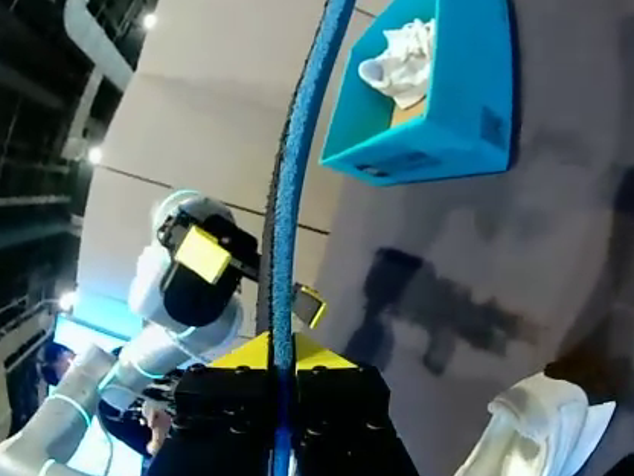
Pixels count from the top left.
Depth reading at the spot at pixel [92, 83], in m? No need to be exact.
about 4.0 m
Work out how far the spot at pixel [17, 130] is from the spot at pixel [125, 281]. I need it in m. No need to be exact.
about 3.7 m
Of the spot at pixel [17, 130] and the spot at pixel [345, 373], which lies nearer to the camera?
the spot at pixel [345, 373]
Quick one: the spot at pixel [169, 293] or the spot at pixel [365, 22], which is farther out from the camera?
the spot at pixel [365, 22]
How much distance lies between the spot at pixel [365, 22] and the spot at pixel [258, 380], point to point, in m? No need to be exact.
about 2.1 m
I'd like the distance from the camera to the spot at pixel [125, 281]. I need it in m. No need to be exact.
about 1.7 m
